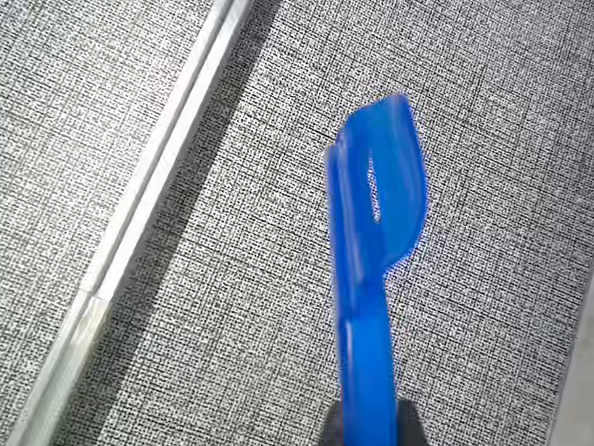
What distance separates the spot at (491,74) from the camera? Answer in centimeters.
47.5
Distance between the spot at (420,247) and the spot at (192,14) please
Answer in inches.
13.4
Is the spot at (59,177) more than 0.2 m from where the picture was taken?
yep
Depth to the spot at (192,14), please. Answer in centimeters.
47.6
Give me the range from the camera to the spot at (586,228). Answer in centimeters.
45.2
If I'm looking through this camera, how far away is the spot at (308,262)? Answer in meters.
0.480
